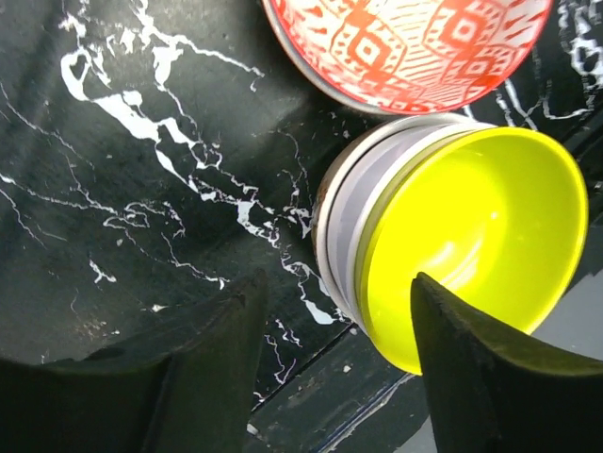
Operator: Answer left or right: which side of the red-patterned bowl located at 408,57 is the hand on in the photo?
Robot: Left
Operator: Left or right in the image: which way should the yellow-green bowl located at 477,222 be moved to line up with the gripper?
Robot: Left
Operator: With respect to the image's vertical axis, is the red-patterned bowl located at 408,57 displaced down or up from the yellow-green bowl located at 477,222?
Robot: Up
